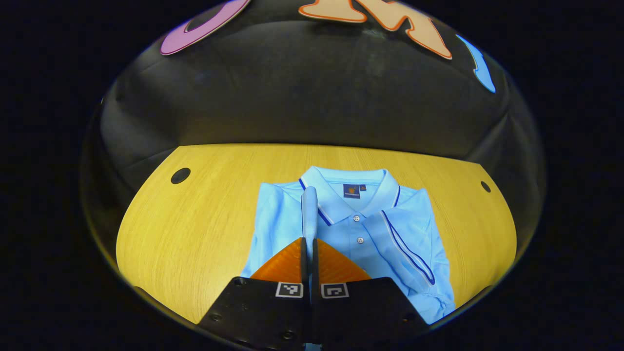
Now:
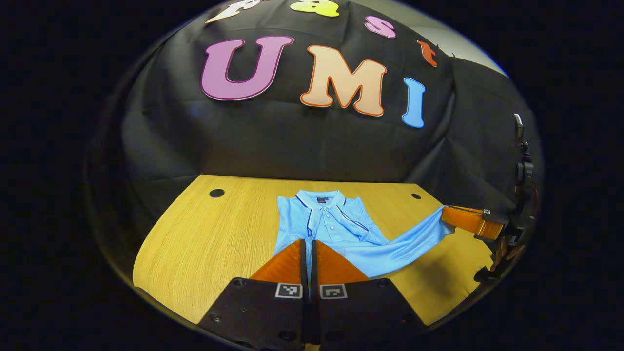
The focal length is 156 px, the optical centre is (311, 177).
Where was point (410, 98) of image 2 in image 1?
out of view
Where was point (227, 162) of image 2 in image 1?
[197, 125]
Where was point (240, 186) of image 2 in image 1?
[214, 161]
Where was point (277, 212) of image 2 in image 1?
[252, 224]
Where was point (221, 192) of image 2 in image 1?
[186, 173]
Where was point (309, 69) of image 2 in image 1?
out of view
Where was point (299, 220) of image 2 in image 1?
hidden
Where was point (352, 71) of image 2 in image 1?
out of view
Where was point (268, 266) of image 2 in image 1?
on the gripper
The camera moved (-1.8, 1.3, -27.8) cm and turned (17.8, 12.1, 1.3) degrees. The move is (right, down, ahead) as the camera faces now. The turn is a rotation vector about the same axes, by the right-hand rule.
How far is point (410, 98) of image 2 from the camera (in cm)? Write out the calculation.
In image 1: out of view, so can't triangulate
Depth by eye: about 47.3 cm
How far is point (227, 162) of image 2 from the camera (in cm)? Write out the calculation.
In image 1: (197, 125)
Lens distortion: too large to triangulate
Depth by eye: about 52.4 cm
